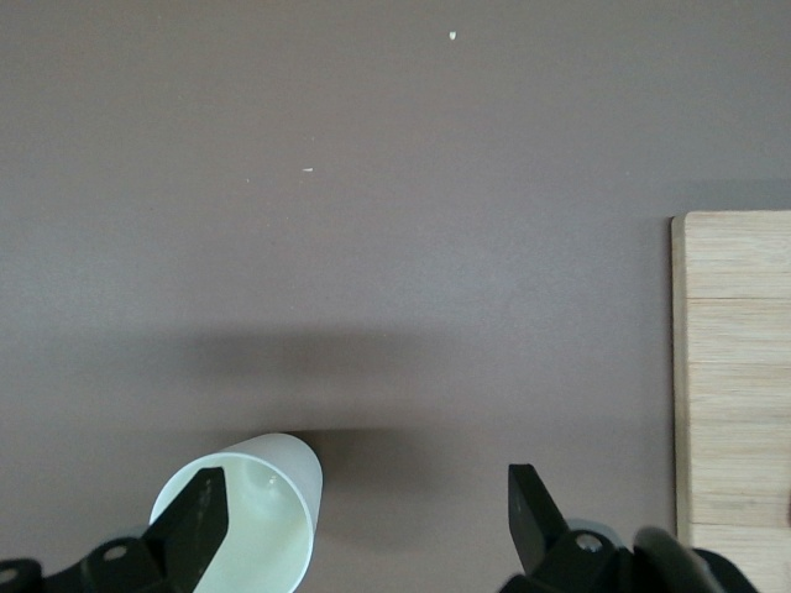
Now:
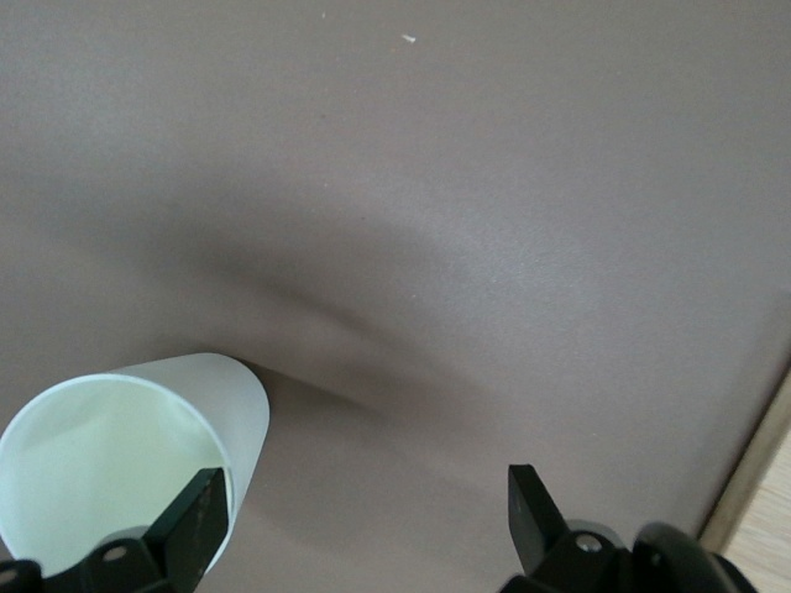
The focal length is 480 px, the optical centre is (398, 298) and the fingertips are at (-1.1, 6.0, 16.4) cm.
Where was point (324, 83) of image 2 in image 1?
[265, 221]
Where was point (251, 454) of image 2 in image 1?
[315, 490]
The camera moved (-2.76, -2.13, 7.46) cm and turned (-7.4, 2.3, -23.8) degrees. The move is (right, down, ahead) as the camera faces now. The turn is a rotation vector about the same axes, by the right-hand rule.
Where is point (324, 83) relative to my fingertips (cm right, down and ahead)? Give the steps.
Match in image 1: (265, 221)
Lens distortion: small
With the camera's turn undone = (265, 221) rotated by (7.4, -2.3, 23.8) degrees = (297, 102)
Disparity in x = 297 - 324 = -27 px
Pixels from centre = 297 - 398 = -101 px
Depth = (focal length × move right - pixels from centre × move ahead) / disparity = (480 × (-2.76) - (-101) × 7.46) / (-27) = (-1324.8 - (-753.46)) / (-27) = -571.34 / (-27) = 21.2 cm
Right of the camera = (x - centre x) × depth / focal length = (324 - 398) × 21.2 / 480 = -3.3 cm
Down from the camera = (y - centre y) × depth / focal length = (83 - 298) × 21.2 / 480 = -9.5 cm
From the fingertips = (right, down, depth) - fingertips = (-3.3, -9.5, 21.2) - (-1.1, 6.0, 16.4) = (-2.2, -15.5, 4.8) cm
Between the fingers? no
